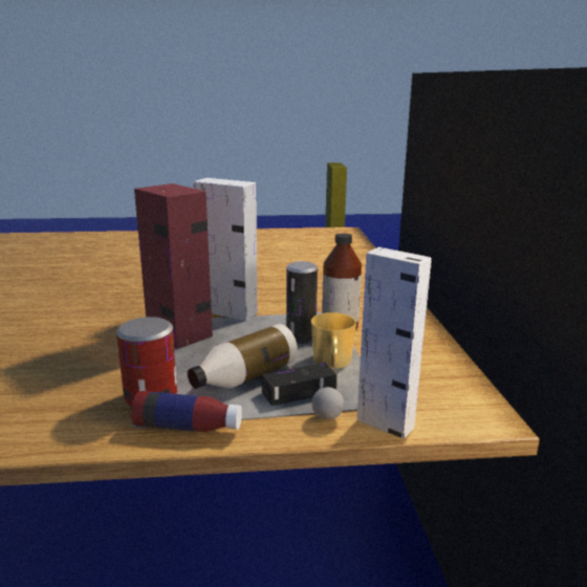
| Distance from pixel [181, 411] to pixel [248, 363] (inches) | 5 |
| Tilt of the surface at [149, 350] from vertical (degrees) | 0 |
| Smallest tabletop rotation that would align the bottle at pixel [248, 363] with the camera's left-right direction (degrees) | 42 |
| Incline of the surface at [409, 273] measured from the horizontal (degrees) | 90 |
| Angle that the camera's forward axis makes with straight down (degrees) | 69 |
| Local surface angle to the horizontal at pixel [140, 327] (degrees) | 0 |
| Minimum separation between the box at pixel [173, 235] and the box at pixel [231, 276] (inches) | 2 |
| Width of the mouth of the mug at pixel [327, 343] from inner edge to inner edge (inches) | 3 |
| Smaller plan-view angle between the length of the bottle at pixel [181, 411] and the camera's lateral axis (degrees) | 9 |
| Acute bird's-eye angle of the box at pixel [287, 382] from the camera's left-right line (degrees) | 23 |
